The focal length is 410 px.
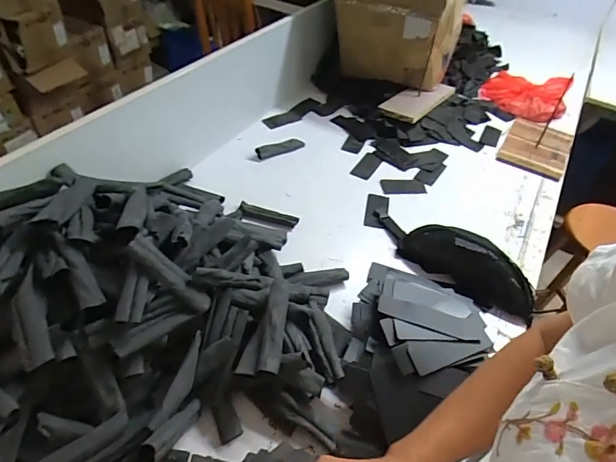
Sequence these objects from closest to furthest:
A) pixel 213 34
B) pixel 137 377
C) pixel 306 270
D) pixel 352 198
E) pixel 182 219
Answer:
pixel 137 377
pixel 182 219
pixel 306 270
pixel 352 198
pixel 213 34

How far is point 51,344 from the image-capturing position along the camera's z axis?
1.772 feet

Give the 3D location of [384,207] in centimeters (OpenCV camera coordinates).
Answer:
(19.9, -6.1, 105.9)

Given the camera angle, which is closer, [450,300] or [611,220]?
[450,300]

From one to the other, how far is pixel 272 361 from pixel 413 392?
23.2 centimetres

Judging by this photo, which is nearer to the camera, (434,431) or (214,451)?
(434,431)

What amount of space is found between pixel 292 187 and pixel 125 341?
0.628 meters

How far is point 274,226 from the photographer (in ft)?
3.147

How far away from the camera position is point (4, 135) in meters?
1.880

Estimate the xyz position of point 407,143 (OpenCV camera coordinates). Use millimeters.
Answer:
(304, -268, 1248)

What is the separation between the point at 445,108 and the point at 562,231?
0.580 metres

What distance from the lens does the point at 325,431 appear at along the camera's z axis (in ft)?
2.113

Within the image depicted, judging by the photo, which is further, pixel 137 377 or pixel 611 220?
pixel 611 220

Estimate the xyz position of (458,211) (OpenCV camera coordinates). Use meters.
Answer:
(0.394, -0.051, 1.066)

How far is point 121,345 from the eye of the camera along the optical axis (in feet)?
1.940

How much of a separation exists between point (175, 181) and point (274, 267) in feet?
1.231

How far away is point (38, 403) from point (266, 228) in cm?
52.3

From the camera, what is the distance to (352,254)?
933 millimetres

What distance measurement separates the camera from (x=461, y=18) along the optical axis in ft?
5.107

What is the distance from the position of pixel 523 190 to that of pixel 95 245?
107.1 centimetres

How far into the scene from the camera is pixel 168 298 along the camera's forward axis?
62.2cm

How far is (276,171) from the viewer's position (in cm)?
114.5

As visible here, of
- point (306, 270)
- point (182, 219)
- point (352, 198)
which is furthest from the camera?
point (352, 198)
